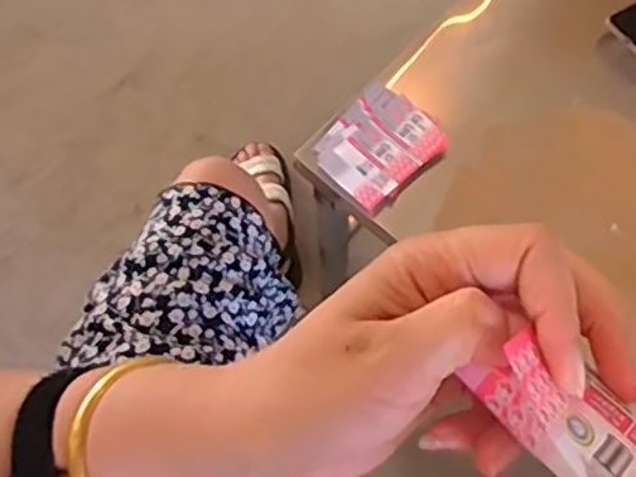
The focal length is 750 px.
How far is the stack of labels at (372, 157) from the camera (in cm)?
80.2
